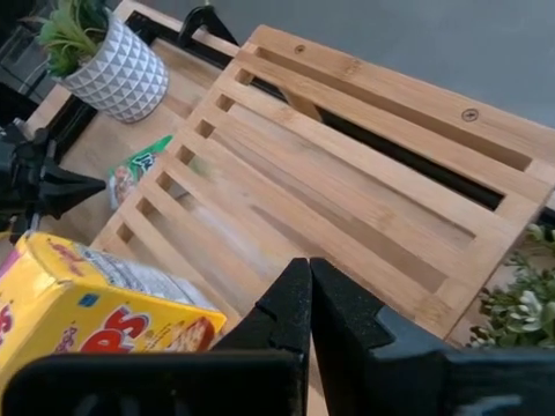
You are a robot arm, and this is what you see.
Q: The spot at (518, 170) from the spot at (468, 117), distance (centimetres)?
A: 4.3
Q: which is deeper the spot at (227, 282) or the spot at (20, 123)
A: spot at (20, 123)
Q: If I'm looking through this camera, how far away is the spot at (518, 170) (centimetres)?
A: 19.9
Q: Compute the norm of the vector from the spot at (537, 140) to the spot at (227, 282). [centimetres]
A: 20.2
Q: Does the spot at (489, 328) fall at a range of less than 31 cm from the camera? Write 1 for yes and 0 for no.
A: 1
